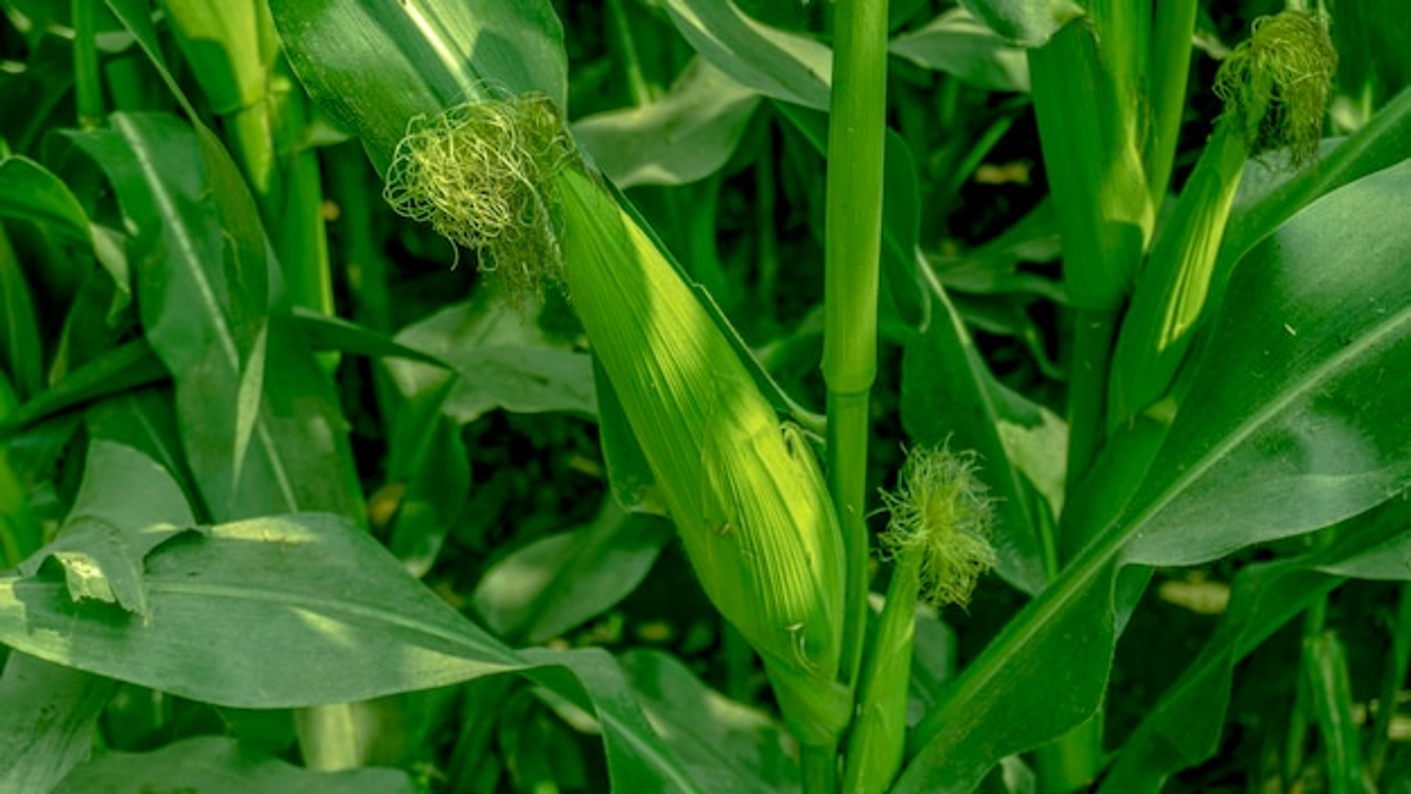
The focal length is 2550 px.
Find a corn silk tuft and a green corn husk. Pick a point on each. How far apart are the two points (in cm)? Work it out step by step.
Corn silk tuft: pixel (943, 522), depth ≈ 99.6 cm
Green corn husk: pixel (659, 386), depth ≈ 94.6 cm
Difference in the image plane ≈ 12.2 cm
Depth difference = 99.6 - 94.6 = 5.0 cm
Straight-line distance = √(difference in the image plane² + depth difference²) = √(12.2² + 5.0²) = 13.2 cm
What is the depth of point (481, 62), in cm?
99.3
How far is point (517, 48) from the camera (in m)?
1.000
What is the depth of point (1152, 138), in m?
1.077
